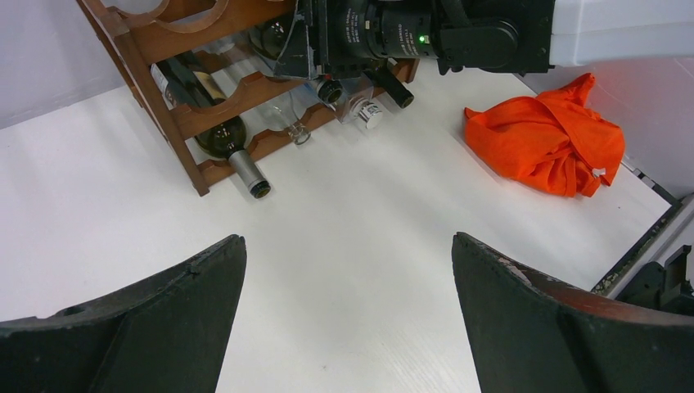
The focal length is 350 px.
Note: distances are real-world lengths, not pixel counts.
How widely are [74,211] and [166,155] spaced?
0.139 m

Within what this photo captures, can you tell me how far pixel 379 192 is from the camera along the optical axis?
54.0 centimetres

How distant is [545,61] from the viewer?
9.74 inches

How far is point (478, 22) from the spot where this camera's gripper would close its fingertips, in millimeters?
196

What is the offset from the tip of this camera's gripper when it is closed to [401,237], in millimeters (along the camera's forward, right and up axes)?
(359, 72, -38)

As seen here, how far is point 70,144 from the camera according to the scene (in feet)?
1.730

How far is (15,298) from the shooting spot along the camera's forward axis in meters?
0.418

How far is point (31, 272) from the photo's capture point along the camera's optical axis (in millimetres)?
434

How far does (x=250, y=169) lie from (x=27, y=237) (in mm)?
296

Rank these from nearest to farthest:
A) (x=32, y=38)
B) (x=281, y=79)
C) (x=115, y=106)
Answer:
(x=281, y=79) → (x=32, y=38) → (x=115, y=106)

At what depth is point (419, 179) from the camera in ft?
1.834

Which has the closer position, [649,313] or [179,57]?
[649,313]

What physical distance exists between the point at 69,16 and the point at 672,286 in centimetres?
84.2

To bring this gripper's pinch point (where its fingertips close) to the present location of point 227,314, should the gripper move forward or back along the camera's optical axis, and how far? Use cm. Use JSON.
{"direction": "back", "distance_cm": 2.4}

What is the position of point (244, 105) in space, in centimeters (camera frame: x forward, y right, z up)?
(43.6, -13.4, 11.4)

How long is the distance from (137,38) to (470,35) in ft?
0.910

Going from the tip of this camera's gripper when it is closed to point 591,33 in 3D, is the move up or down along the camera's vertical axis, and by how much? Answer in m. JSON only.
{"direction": "up", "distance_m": 0.125}

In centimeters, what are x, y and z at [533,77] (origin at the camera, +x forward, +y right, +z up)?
(74.1, 38.1, 25.3)

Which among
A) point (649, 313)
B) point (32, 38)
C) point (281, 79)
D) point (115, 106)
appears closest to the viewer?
point (649, 313)

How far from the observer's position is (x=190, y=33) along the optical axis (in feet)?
1.065

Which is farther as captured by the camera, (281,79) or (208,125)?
(281,79)

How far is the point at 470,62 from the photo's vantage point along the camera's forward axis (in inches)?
10.51

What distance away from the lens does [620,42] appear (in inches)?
8.77

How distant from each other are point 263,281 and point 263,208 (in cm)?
10.6

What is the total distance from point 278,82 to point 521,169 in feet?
1.253

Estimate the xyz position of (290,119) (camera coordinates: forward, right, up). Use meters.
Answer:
(0.540, -0.094, 0.120)

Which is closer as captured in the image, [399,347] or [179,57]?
[399,347]
